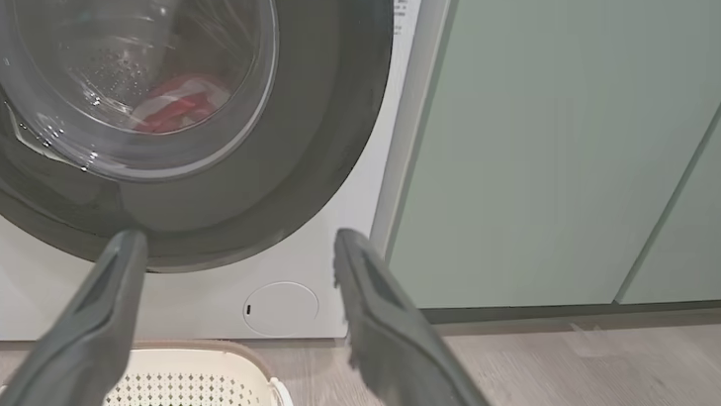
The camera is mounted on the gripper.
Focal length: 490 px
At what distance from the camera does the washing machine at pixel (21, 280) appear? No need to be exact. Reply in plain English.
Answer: The camera sees the washing machine at pixel (21, 280) at a depth of 58 centimeters.
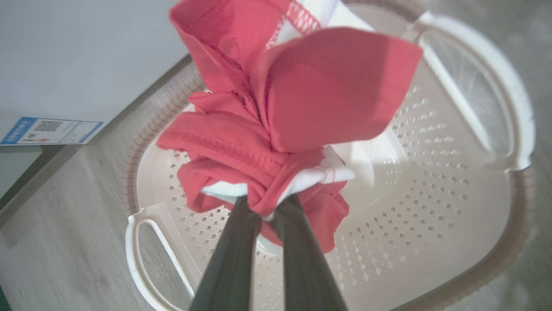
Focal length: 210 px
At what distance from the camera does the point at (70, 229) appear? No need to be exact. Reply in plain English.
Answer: The camera sees the point at (70, 229) at a depth of 50 centimeters.
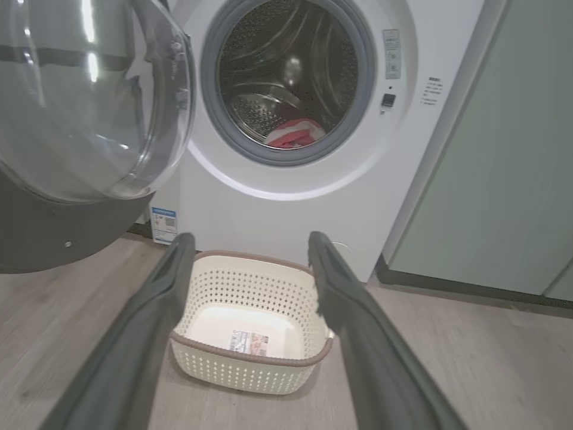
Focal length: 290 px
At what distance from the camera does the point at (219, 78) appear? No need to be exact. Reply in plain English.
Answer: The camera sees the point at (219, 78) at a depth of 58 centimeters.
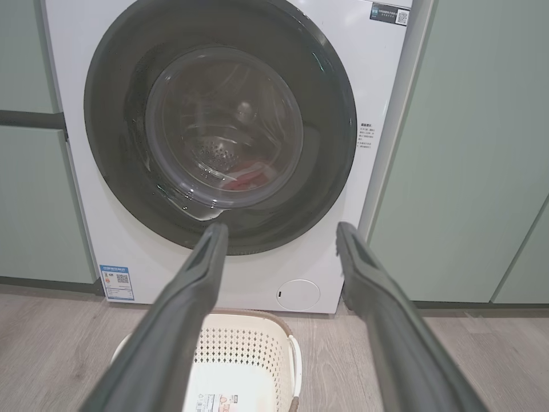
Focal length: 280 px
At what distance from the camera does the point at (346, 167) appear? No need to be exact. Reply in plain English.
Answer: The camera sees the point at (346, 167) at a depth of 52 centimeters.
